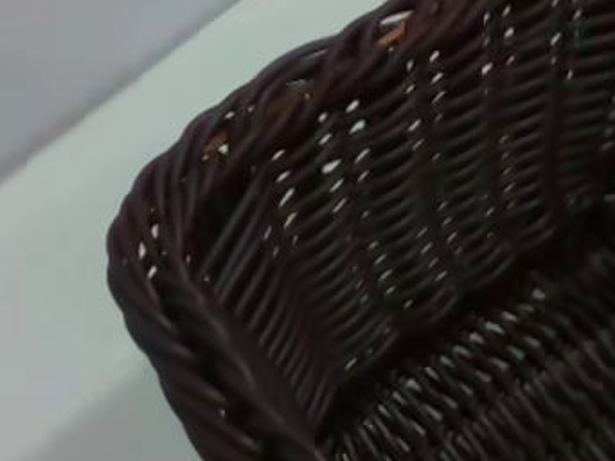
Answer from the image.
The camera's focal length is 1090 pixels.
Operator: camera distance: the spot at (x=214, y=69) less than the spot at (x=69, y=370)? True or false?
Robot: False
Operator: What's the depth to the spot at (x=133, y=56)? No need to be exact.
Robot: About 22 in
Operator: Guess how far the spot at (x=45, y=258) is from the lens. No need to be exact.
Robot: About 20 in
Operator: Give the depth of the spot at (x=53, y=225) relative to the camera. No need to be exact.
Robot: About 20 in
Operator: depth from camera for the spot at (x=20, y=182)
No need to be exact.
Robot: About 21 in
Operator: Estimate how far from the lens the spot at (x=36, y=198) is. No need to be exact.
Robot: About 21 in
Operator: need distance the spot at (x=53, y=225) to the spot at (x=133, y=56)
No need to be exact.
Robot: About 4 in
